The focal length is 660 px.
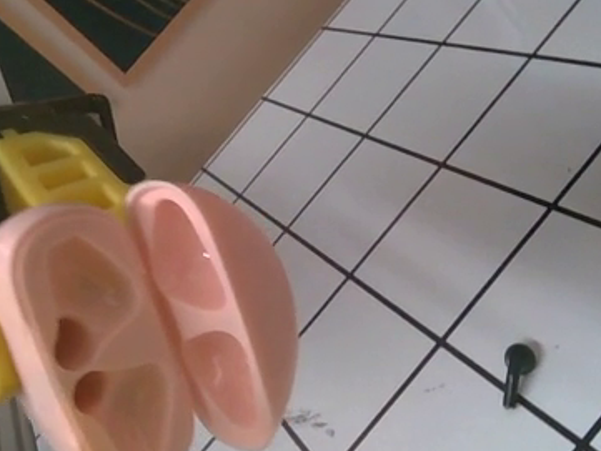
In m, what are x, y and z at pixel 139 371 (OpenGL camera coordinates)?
(-0.026, -0.024, -0.106)

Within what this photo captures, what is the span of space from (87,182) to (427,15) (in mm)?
511

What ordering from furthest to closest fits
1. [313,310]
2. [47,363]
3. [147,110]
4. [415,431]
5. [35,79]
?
[147,110] → [35,79] → [313,310] → [415,431] → [47,363]

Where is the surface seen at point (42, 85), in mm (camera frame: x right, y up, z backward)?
(-265, 143, -675)

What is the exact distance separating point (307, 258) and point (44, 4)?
390 mm

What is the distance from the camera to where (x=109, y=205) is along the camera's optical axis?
0.14m

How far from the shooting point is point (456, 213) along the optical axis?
0.42 meters

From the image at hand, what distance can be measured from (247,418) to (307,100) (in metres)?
0.56

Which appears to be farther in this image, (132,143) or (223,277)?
(132,143)

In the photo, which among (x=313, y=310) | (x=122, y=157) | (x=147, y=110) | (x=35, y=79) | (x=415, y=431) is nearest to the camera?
(x=122, y=157)

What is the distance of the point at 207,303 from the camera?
102 millimetres

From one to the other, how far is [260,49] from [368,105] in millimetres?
245

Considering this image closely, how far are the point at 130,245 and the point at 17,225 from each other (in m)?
0.02

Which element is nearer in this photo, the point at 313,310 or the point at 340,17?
the point at 313,310

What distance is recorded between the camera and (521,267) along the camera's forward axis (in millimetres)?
365

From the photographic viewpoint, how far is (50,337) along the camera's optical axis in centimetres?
9.7

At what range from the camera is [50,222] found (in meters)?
0.10

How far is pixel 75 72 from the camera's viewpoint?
0.69m

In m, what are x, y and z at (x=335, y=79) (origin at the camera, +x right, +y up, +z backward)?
(0.033, 0.139, -0.635)

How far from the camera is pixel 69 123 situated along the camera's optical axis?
161 millimetres

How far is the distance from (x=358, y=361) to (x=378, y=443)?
0.190 feet

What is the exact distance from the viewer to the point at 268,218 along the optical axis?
56.3cm

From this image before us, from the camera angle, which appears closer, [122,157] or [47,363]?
[47,363]
